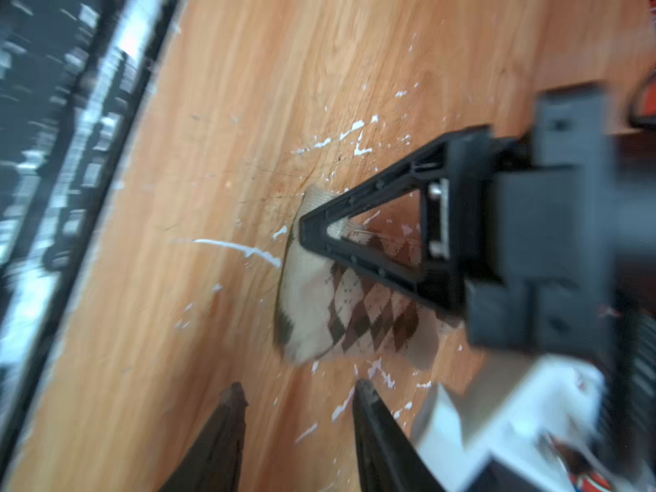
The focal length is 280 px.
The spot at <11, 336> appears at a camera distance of 9.9cm.
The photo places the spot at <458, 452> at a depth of 11.3cm.
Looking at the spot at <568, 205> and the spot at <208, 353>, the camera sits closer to the spot at <568, 205>.
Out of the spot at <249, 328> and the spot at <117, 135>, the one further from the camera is the spot at <249, 328>.
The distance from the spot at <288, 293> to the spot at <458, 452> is 9.5cm.
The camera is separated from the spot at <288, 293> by 15.0cm.
